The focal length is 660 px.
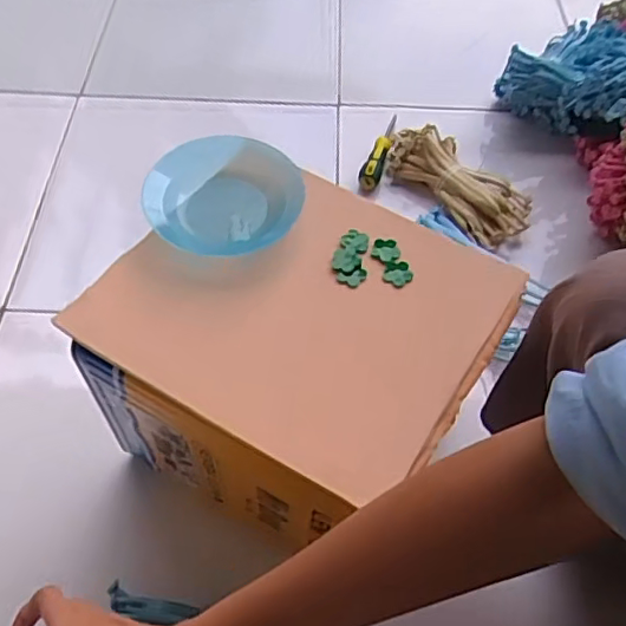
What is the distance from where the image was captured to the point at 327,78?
5.061ft

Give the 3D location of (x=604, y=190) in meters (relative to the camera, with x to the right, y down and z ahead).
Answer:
(0.344, -0.144, 0.779)

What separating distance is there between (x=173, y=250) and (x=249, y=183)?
10.0cm

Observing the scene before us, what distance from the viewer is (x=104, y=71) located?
4.820 ft

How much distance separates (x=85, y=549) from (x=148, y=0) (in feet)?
3.372

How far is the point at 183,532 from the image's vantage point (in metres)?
0.693

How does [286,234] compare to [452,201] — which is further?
[452,201]

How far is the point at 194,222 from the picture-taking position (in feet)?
1.768

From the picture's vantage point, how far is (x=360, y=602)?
1.084ft

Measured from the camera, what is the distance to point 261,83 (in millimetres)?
1539

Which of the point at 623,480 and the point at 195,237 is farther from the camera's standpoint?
the point at 195,237

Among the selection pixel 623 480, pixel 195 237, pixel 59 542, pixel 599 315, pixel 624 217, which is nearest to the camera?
pixel 623 480

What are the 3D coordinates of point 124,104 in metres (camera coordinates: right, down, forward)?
(-0.278, -0.308, 0.975)

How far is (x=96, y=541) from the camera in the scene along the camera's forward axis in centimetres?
67.2

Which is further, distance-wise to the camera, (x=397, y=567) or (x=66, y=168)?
(x=66, y=168)

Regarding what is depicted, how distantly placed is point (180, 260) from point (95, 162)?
0.680 metres

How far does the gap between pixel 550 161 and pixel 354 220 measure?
1.721 feet

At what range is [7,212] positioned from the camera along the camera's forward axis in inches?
46.42

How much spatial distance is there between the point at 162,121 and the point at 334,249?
0.587 meters

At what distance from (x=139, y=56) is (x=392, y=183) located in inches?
32.61

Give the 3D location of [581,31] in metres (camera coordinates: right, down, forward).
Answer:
(0.403, -0.422, 0.988)

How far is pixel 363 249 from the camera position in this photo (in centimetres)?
52.9

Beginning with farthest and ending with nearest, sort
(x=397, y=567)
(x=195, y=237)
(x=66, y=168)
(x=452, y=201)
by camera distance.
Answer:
(x=66, y=168)
(x=452, y=201)
(x=195, y=237)
(x=397, y=567)
